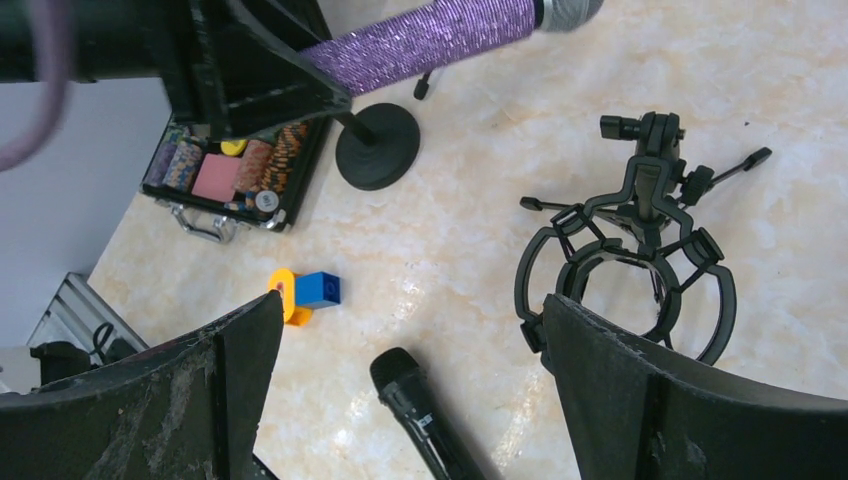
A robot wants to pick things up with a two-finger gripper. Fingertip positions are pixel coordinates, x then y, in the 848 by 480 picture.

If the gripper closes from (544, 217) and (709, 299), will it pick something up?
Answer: Yes

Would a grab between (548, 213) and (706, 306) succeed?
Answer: Yes

